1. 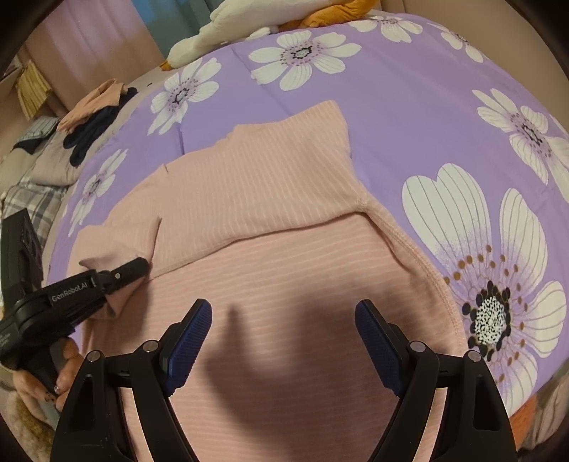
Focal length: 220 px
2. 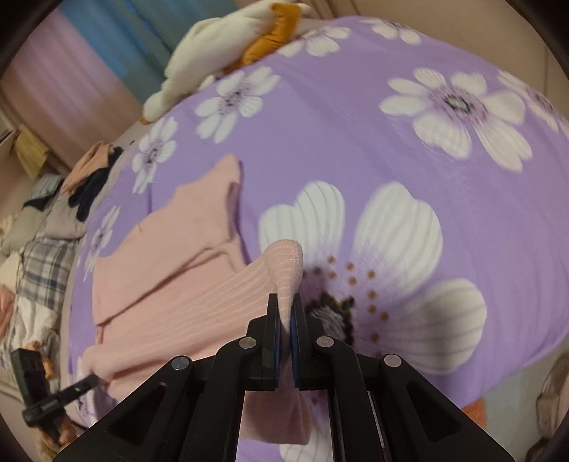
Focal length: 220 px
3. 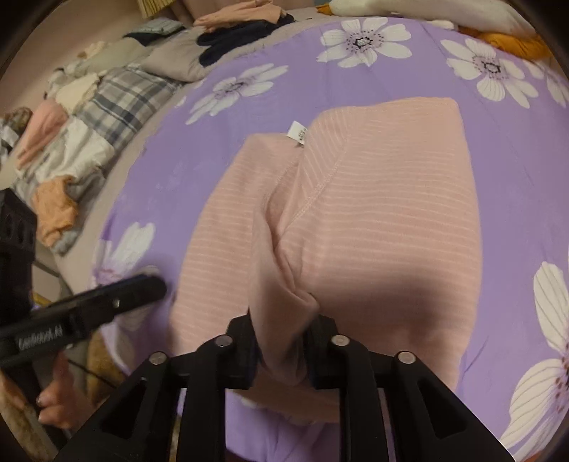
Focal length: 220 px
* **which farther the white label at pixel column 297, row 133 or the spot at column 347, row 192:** white label at pixel column 297, row 133
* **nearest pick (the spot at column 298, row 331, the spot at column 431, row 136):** spot at column 298, row 331
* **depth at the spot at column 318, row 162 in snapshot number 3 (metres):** 0.15
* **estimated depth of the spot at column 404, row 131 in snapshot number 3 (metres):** 0.14
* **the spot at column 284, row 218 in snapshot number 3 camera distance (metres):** 0.14
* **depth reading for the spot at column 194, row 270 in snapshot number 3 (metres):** 0.15
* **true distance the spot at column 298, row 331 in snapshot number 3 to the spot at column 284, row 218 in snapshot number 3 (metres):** 0.07
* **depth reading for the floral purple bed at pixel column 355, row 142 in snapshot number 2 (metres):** 0.22
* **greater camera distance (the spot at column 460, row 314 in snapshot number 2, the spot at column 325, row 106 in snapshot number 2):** spot at column 325, row 106 in snapshot number 2
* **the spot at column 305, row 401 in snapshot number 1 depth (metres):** 0.10
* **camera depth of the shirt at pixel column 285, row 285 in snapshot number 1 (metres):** 0.14
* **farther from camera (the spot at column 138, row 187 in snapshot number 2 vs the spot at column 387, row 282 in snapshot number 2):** spot at column 138, row 187 in snapshot number 2
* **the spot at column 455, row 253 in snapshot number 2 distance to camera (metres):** 0.12
